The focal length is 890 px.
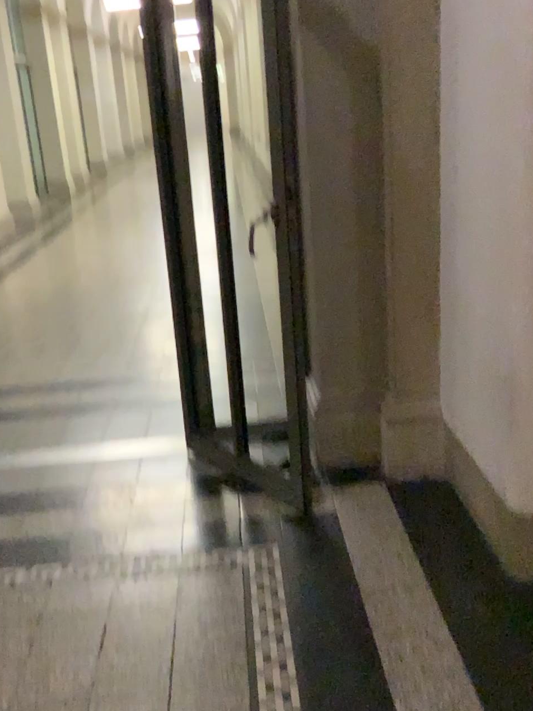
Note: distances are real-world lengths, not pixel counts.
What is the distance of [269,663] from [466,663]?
492mm

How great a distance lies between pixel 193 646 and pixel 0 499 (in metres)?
1.30

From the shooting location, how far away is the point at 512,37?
87.3 inches

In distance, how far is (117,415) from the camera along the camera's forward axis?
13.4 feet

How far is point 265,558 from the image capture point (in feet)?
9.11

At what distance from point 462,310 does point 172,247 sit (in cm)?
128

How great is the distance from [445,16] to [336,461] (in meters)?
1.59

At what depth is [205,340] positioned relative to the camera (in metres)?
3.53

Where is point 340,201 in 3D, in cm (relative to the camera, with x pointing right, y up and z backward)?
(27, 56, -329)

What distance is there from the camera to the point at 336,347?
3524mm

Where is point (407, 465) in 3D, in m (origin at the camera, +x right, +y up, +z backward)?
(0.53, -0.41, -3.36)

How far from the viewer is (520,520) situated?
2.65 metres

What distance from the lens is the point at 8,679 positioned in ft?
7.40

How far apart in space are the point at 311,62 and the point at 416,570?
1.73 m

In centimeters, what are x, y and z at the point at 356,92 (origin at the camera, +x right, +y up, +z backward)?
(30, 89, -310)

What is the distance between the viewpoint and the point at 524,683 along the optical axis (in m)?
2.11

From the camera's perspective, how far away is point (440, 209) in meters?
3.05

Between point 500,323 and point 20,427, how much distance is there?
7.79 feet
